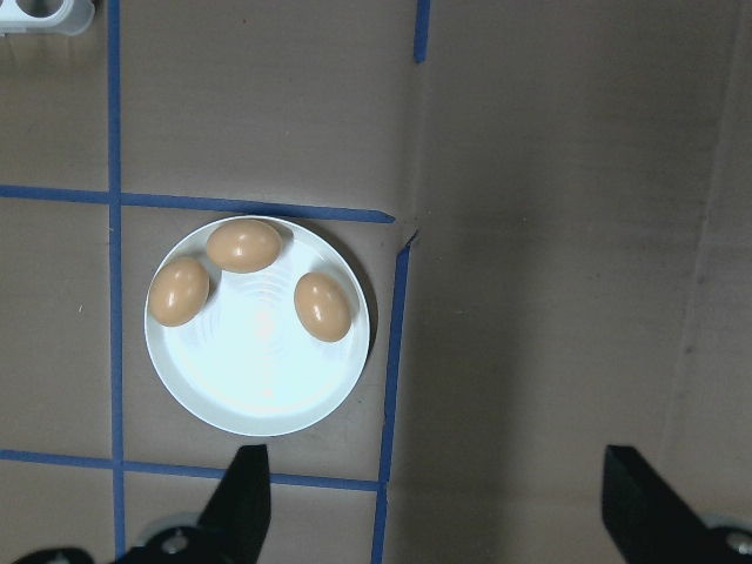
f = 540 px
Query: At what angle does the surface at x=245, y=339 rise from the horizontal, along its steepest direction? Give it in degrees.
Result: around 1 deg
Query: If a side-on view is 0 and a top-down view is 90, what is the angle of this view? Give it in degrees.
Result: around 79 deg
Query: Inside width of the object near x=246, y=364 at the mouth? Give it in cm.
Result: around 17.3 cm
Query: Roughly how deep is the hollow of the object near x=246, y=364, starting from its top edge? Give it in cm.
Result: around 1.0 cm
